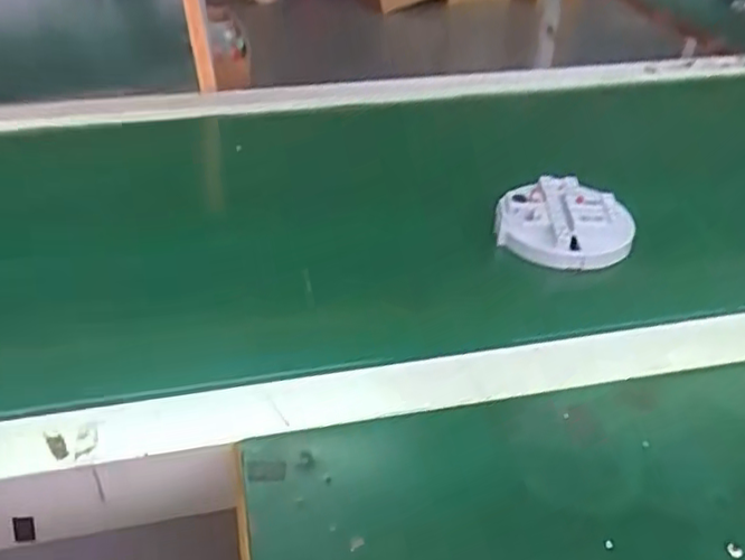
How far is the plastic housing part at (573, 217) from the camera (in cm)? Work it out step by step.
Edges: (494, 220), (635, 228)
Real size ≈ 11.1 cm
Apparent size = √((635 − 494)² + (228 − 220)²) = 141 px
Focal length ≈ 710 px
Distance = focal length × real size ÷ apparent size = 710 × 11.1 ÷ 141 = 55.9 cm
